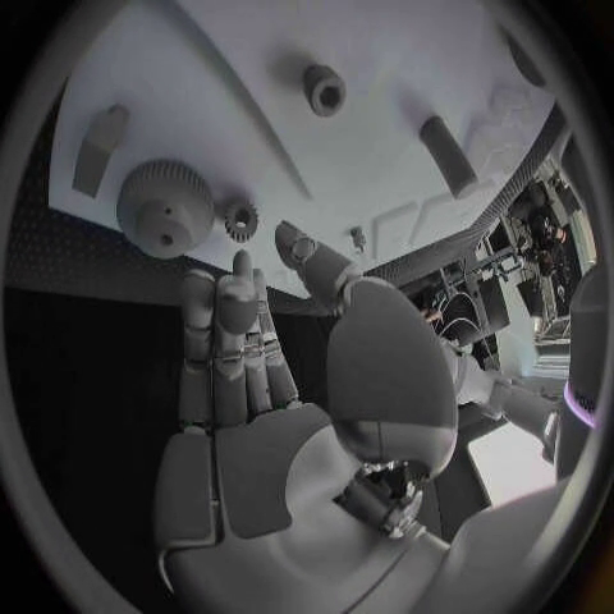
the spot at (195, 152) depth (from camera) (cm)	6.3
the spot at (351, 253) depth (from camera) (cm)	23.0
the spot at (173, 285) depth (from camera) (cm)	16.7
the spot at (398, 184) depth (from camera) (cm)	12.0
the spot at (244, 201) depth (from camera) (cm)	10.5
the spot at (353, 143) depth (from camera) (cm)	7.2
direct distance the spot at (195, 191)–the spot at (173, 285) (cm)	13.9
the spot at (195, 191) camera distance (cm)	7.0
